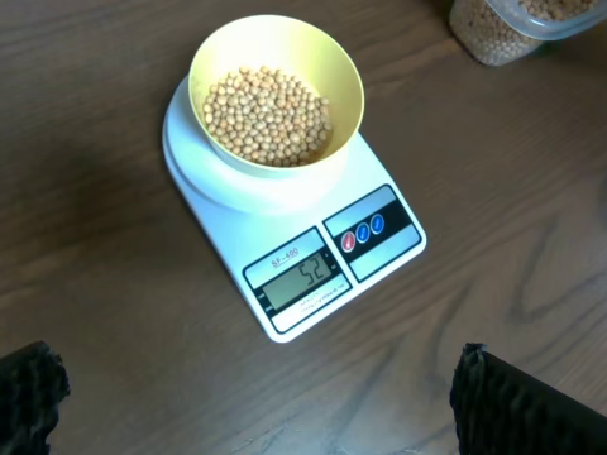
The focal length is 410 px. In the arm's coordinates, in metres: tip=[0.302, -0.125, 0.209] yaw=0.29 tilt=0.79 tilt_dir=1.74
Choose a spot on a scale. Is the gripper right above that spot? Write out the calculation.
Scale: pixel (314, 233)
Spot straight below the gripper: (224, 369)
Error right in the image ≈ 0.063 m
Error up in the image ≈ 0.099 m
Image right, in the arm's axes = (cos(yaw), sin(yaw)) = (cos(0.29), sin(0.29)) = (0.958, 0.286)
Image up, in the arm's axes = (-sin(yaw), cos(yaw)) = (-0.286, 0.958)
Move = error right · image right + error up · image up = 0.063 · (0.958, 0.286) + 0.099 · (-0.286, 0.958) = (0.032, 0.113) m
Target = tip + move = (0.302, -0.125) + (0.032, 0.113) = (0.334, -0.012) m
Length of the move = √(0.032² + 0.113²) = 0.117 m
Lined up (within 0.02 m)? 0.117 ≥ 0.02, so no
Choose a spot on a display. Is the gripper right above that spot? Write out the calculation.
Display: pixel (307, 272)
Spot straight below the gripper: (224, 369)
Error right in the image ≈ 0.059 m
Error up in the image ≈ 0.070 m
Image right, in the arm's axes = (cos(yaw), sin(yaw)) = (cos(0.29), sin(0.29)) = (0.958, 0.286)
Image up, in the arm's axes = (-sin(yaw), cos(yaw)) = (-0.286, 0.958)
Move = error right · image right + error up · image up = 0.059 · (0.958, 0.286) + 0.070 · (-0.286, 0.958) = (0.037, 0.084) m
Target = tip + move = (0.302, -0.125) + (0.037, 0.084) = (0.339, -0.041) m
Length of the move = √(0.037² + 0.084²) = 0.092 m
Lined up (within 0.02 m)? 0.092 ≥ 0.02, so no
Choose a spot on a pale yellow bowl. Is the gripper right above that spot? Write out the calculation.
Pale yellow bowl: pixel (277, 42)
Spot straight below the gripper: (224, 369)
Error right in the image ≈ 0.027 m
Error up in the image ≈ 0.229 m
Image right, in the arm's axes = (cos(yaw), sin(yaw)) = (cos(0.29), sin(0.29)) = (0.958, 0.286)
Image up, in the arm's axes = (-sin(yaw), cos(yaw)) = (-0.286, 0.958)
Move = error right · image right + error up · image up = 0.027 · (0.958, 0.286) + 0.229 · (-0.286, 0.958) = (-0.040, 0.227) m
Target = tip + move = (0.302, -0.125) + (-0.040, 0.227) = (0.262, 0.102) m
Length of the move = √((-0.040)² + 0.227²) = 0.230 m
Lined up (within 0.02 m)? 0.230 ≥ 0.02, so no
